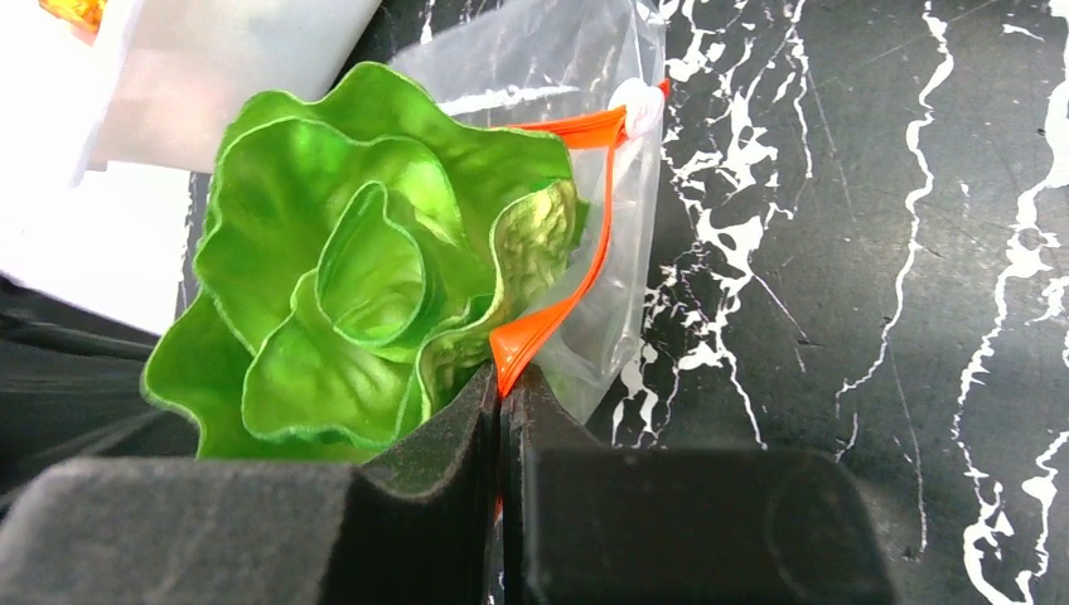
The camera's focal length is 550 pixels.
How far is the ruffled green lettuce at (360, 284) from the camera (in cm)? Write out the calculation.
Physical size ≈ 7.9 cm
Endpoints: (204, 232), (491, 328)
Size in pixels = √((491 - 204)² + (328 - 232)²) = 303 px
Distance = focal length × physical size / size in pixels = 550 × 7.9 / 303 = 14.3 cm
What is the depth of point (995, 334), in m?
0.17
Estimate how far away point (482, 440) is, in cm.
10.1
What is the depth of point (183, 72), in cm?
33.4
